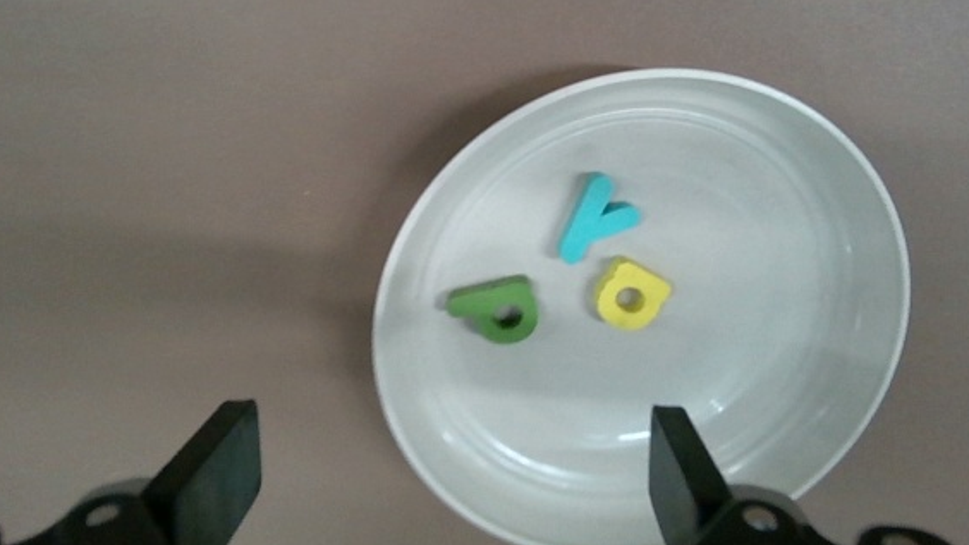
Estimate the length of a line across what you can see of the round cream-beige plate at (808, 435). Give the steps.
Real span ~ 19.7 cm
Opposite edges: (385, 418), (893, 202)
Span in pixels = sqrt((893 - 385)**2 + (418 - 202)**2) = 552 px
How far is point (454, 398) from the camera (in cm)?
26.1
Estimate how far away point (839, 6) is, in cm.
24.1
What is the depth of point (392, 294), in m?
0.233
